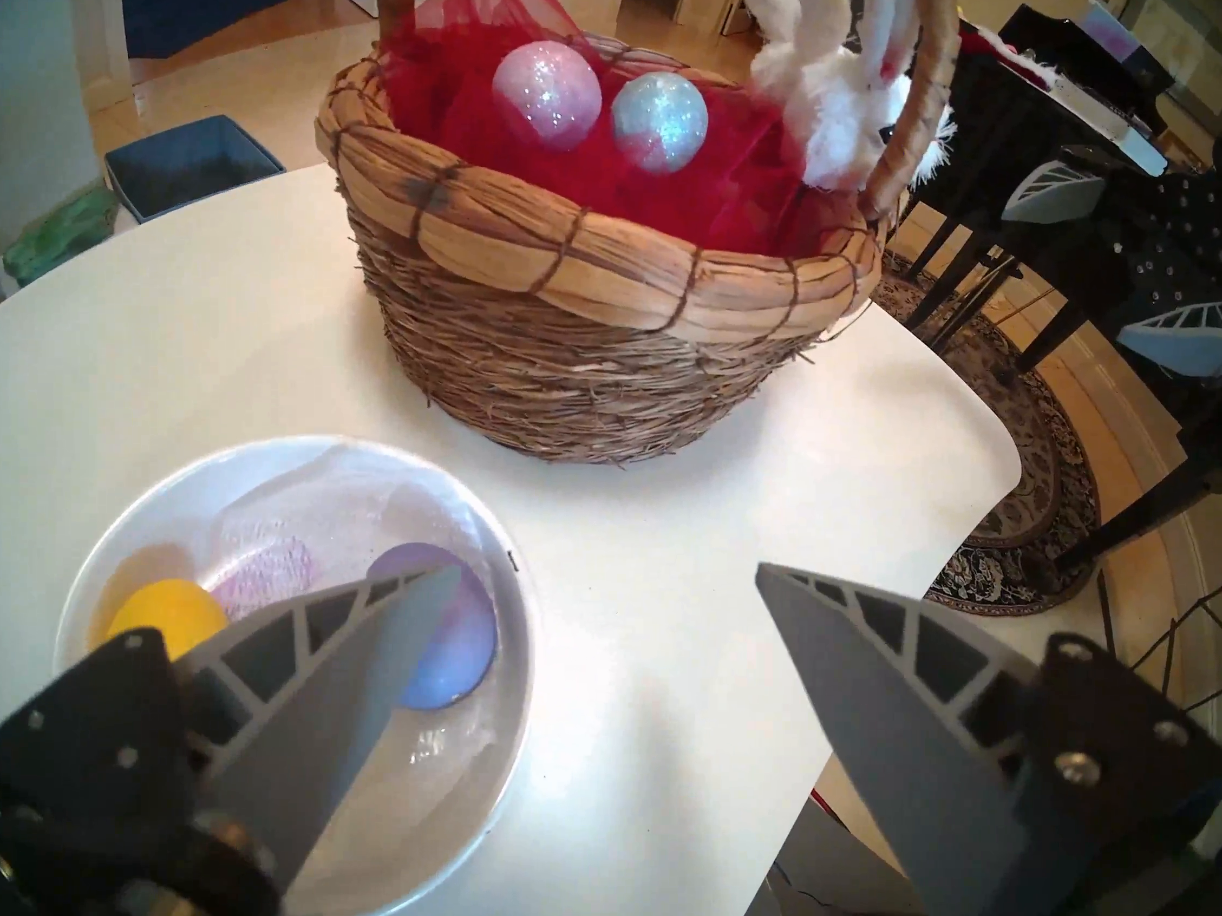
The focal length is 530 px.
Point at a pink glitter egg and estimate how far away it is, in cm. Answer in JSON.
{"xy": [548, 95], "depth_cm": 17.5}
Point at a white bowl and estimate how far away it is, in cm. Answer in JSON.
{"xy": [433, 828], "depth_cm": 13.5}
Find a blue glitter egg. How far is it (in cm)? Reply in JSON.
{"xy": [659, 121], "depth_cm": 19.6}
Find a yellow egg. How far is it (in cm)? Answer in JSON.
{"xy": [169, 616], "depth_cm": 12.5}
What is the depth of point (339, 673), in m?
0.076
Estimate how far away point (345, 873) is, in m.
0.115
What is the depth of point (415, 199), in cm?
14.5
